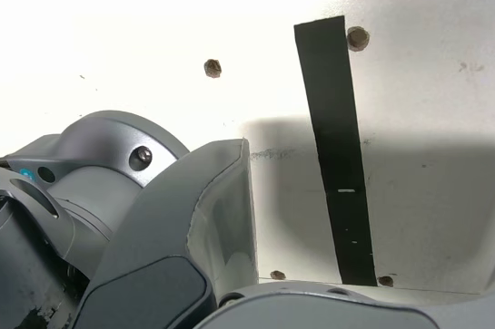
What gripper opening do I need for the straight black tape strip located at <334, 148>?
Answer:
2.0 cm
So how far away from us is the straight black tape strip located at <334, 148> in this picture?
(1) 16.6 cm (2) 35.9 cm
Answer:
1
